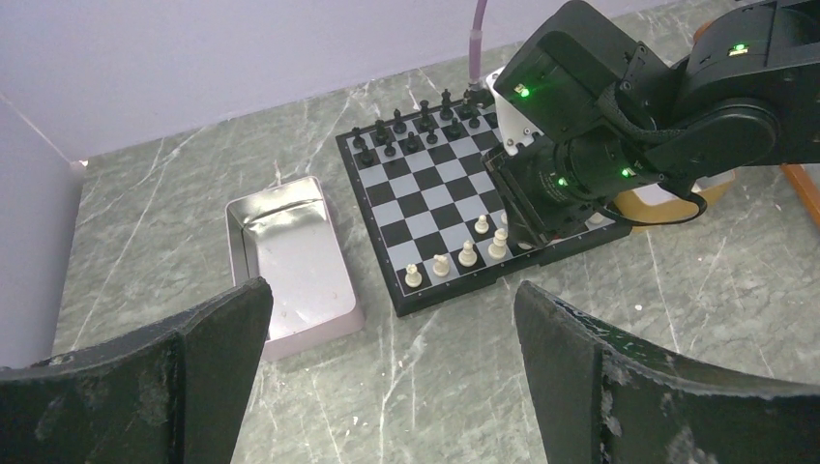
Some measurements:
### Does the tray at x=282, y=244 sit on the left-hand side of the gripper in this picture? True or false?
True.

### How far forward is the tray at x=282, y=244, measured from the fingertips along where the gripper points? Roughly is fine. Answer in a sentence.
For the fingertips to be even with the tray at x=282, y=244, the arm must advance 9 inches.

